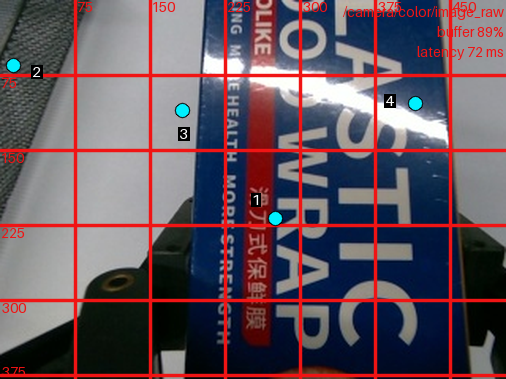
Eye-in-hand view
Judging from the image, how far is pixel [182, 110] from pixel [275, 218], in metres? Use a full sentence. The estimated distance from pixel [275, 218] to pixel [182, 110] is 0.214 meters.
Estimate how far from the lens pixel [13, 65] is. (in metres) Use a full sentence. Pixel [13, 65] is at a depth of 0.236 meters.
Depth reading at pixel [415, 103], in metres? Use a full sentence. Pixel [415, 103] lies at roughly 0.069 meters from the camera.
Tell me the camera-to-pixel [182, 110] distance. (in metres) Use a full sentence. In this image, the depth of pixel [182, 110] is roughly 0.264 meters.
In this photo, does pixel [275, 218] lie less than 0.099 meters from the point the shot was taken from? yes
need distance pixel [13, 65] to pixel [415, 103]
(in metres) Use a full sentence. The vector from pixel [13, 65] to pixel [415, 103] has a length of 0.260 meters.
